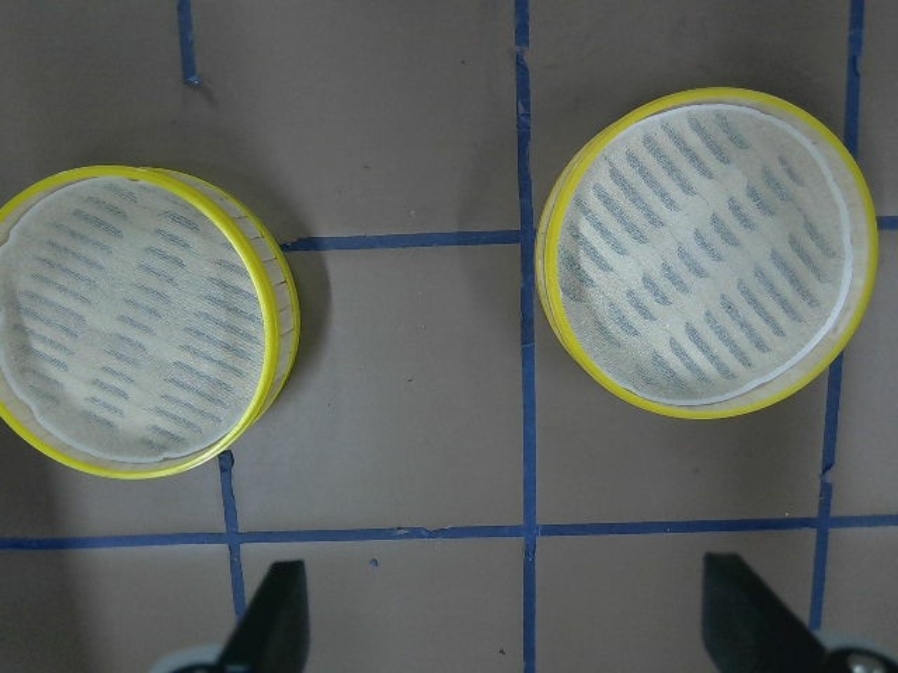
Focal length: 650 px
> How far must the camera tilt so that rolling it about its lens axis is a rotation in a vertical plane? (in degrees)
80
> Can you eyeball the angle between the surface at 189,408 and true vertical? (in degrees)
87
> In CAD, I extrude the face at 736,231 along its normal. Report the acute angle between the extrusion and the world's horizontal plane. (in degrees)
89
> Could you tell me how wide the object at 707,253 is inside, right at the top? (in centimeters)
21.3
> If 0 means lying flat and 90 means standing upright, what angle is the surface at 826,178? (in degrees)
71
